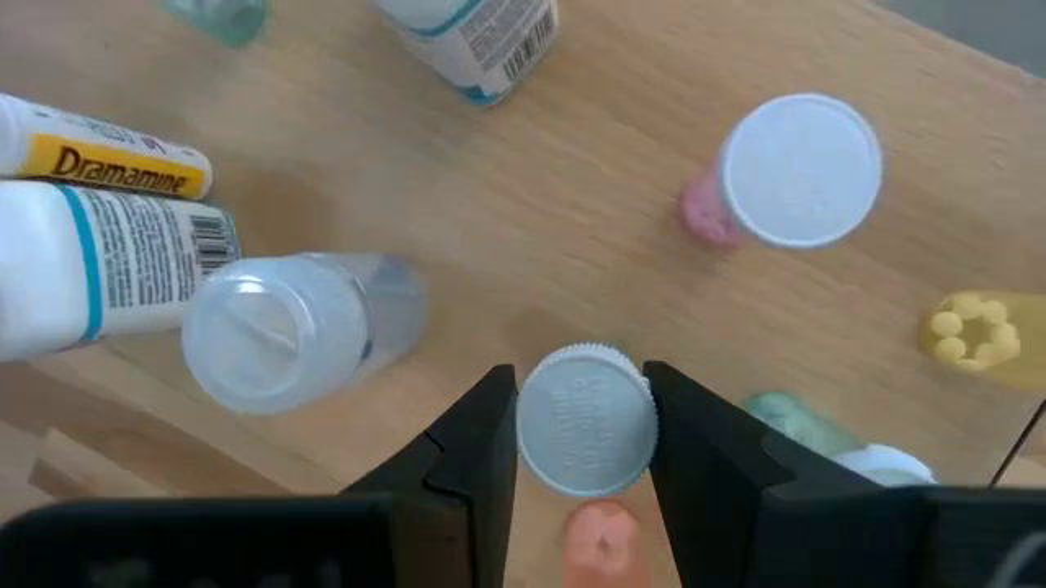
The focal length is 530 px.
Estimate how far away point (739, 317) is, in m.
0.153
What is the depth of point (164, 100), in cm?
17.1
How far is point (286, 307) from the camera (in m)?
0.102
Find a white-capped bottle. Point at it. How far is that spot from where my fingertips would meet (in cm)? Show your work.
Where the fingertips would meet: pixel (585, 385), depth ≈ 10.9 cm
White-capped bottle: pixel (587, 418), depth ≈ 9.5 cm
Ahead = object depth - fingertip depth = 9.5 - 10.9 = -1.4 cm
Right of the fingertips ≈ -0.1 cm
Down from the fingertips ≈ 0.4 cm
Straight-line distance = √(ahead² + right² + down²) = √((-1.4)² + (-0.1)² + 0.4²) = 1.5 cm
